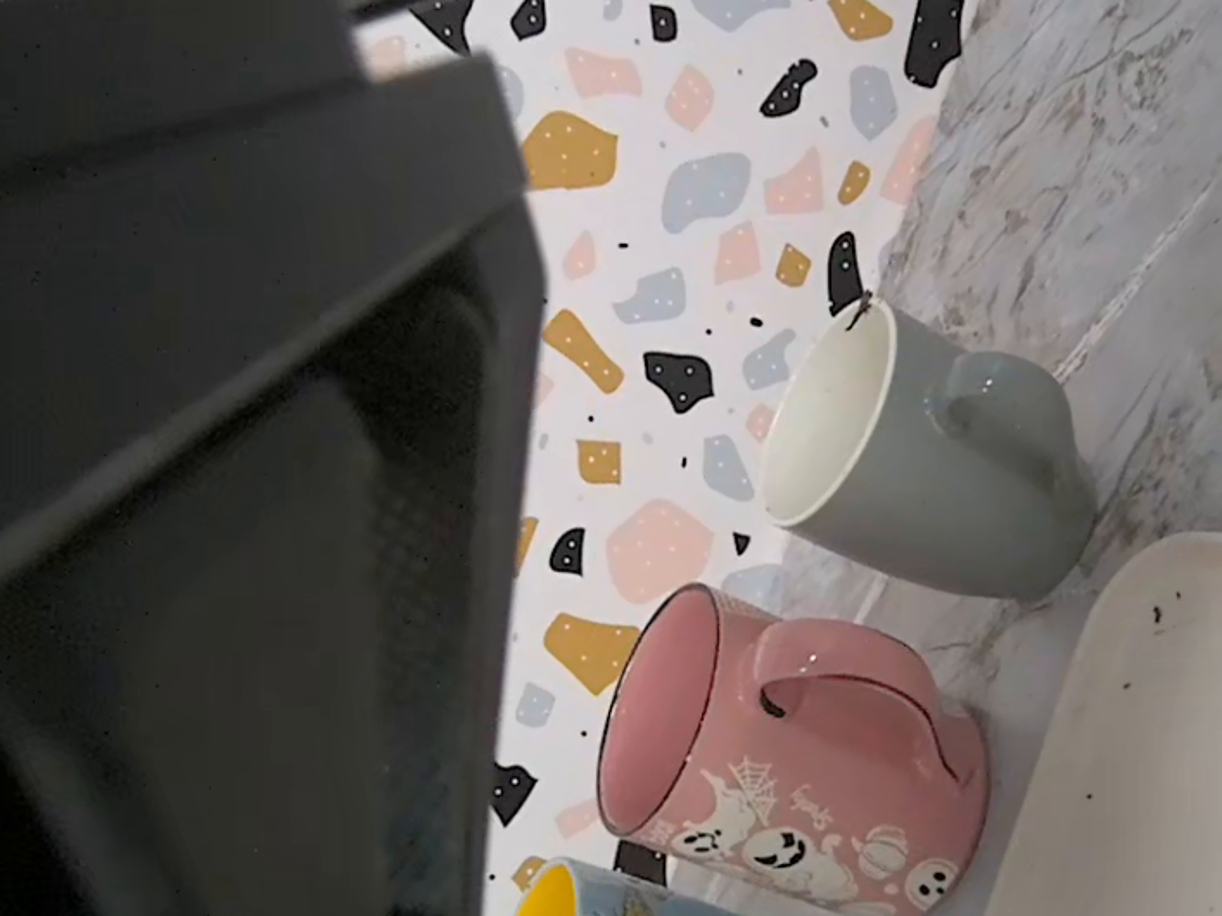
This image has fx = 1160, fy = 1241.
With an aperture of 0.07 m, is the gripper too narrow for the grey mug? Write 1 for yes and 0 for no. 1
In which direction, left or right, would the grey mug need to slide to be horizontally centred in this wrist-camera image? left
